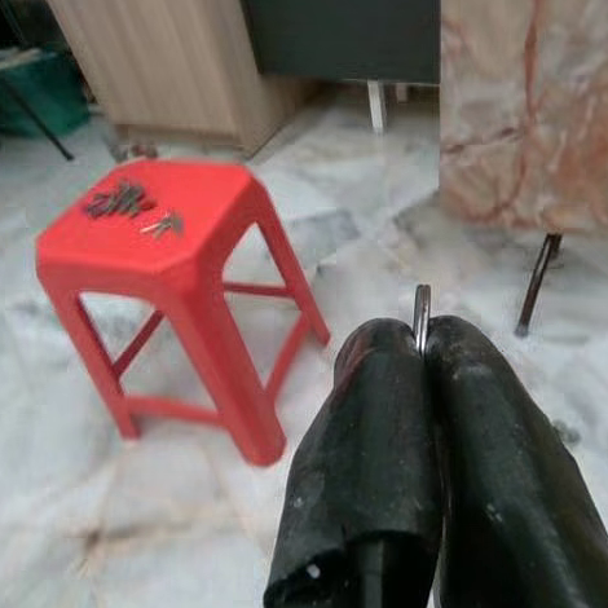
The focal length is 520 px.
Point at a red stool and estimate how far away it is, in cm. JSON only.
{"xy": [149, 271], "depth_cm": 66.5}
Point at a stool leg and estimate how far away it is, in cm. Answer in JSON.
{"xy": [74, 317], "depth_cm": 77.6}
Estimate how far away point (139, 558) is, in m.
0.843
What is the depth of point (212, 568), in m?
0.820
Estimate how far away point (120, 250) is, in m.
0.702
